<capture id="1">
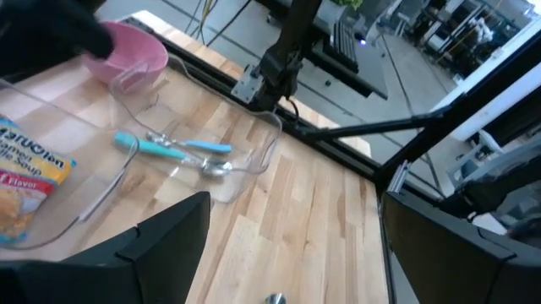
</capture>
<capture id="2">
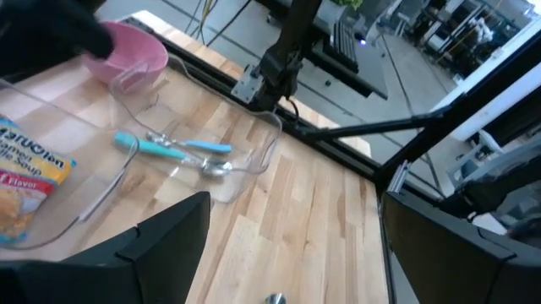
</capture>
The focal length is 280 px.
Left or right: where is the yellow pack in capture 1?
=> left
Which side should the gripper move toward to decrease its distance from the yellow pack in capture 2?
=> left
